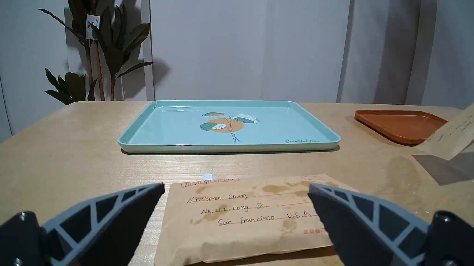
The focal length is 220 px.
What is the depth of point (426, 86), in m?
1.620
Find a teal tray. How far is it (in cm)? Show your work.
Position in the image: (171, 125)
Edges: (128, 126), (327, 126)
Span in the image = 327 − 128 = 199 px
Actual span ≈ 34.4 cm
Distance = focal length × actual span / span in the image = 220 × 34.4 / 199 = 38.0 cm
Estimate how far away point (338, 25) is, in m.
1.406
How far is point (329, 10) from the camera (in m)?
1.372
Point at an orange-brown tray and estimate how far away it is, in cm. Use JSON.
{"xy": [403, 127], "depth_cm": 44.7}
